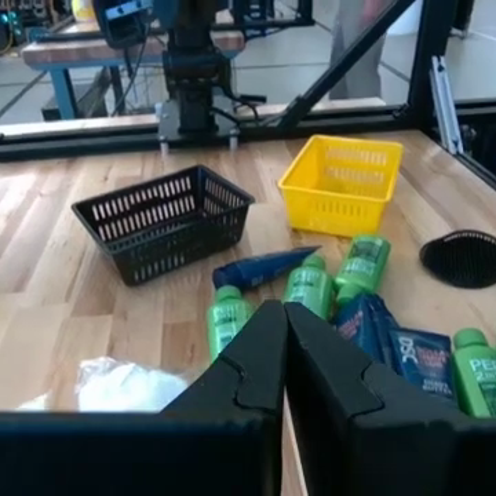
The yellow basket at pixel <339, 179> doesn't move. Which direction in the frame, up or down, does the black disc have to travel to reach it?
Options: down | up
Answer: up
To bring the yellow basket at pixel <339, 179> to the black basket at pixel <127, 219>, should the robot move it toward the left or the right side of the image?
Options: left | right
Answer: left
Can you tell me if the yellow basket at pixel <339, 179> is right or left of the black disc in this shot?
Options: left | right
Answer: left
